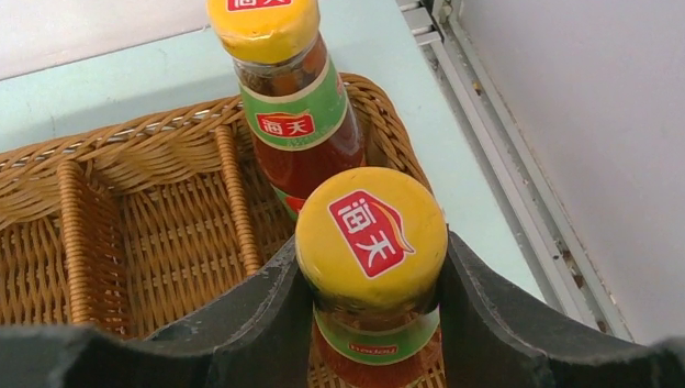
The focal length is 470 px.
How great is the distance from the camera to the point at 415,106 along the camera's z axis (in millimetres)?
361

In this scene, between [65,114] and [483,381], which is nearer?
[483,381]

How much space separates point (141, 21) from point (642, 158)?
0.374 metres

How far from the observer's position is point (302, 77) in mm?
161

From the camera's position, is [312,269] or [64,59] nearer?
[312,269]

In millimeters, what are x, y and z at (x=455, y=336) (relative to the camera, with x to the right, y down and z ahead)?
(25, 32, 103)

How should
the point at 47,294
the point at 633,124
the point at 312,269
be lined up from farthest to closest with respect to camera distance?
1. the point at 47,294
2. the point at 633,124
3. the point at 312,269

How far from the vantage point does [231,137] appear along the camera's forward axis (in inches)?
11.36

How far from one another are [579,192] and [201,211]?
270mm

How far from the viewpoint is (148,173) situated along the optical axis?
0.314 meters

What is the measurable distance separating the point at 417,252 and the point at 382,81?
0.284 meters

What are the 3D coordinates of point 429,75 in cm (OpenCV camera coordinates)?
(7.0, -9.4, 37.2)

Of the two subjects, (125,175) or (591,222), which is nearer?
(125,175)

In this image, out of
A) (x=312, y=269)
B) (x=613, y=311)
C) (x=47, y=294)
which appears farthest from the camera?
(x=613, y=311)

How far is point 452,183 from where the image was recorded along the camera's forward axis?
33.4 centimetres

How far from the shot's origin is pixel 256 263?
251 millimetres

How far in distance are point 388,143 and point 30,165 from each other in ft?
0.670

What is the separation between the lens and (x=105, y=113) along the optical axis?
1.206 feet

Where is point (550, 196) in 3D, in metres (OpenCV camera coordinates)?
(0.168, 0.002, 0.368)

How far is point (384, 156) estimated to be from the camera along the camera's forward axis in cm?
28.8

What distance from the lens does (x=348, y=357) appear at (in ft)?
0.475

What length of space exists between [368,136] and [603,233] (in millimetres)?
185

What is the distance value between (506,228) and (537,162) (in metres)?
0.094
